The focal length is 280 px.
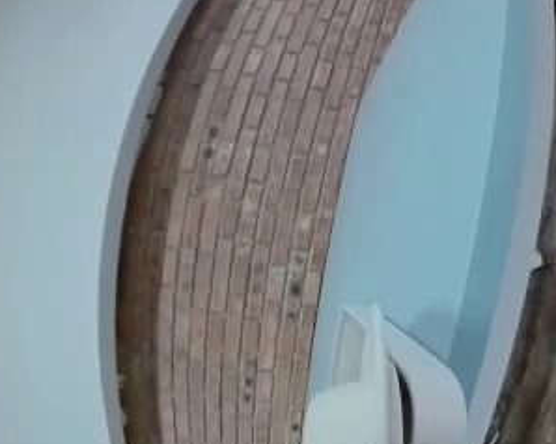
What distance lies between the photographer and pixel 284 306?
930 millimetres

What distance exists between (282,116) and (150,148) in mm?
453

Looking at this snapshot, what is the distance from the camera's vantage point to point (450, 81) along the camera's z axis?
20.9 centimetres

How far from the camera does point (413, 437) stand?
0.279ft

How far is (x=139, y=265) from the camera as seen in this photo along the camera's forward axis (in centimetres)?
99.3

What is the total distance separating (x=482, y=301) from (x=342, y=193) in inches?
30.75

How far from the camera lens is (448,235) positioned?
0.151 metres

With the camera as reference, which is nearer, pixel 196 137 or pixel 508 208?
pixel 508 208

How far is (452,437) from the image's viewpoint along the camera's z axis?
0.267 feet

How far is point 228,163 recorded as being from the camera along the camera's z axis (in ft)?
3.304

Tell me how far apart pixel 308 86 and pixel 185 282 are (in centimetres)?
77.0

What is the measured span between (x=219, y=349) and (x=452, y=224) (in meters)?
0.944

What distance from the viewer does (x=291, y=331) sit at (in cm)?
91.8

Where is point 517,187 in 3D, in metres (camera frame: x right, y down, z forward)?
(0.128, -0.030, 0.124)

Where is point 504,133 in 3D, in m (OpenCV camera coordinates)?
(0.118, -0.060, 0.128)

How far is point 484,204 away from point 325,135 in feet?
2.996

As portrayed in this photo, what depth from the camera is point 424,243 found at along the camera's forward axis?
185mm

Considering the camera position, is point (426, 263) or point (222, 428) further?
point (222, 428)

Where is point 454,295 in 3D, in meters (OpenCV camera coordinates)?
(0.092, 0.036, 0.126)

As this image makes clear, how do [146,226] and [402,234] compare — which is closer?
[402,234]

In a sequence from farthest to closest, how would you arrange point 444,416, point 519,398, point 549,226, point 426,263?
point 549,226 → point 519,398 → point 426,263 → point 444,416

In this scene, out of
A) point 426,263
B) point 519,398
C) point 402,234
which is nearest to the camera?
point 426,263

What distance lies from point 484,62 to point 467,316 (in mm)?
172
